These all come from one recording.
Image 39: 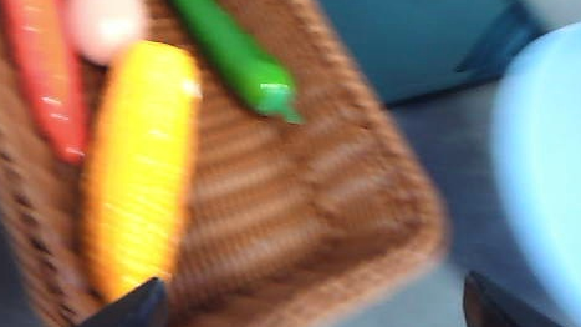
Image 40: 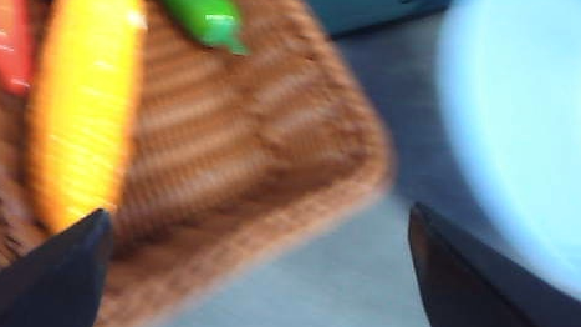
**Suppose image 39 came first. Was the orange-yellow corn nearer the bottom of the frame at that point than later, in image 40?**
yes

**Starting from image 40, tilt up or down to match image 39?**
up

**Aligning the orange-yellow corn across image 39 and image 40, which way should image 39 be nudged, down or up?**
up

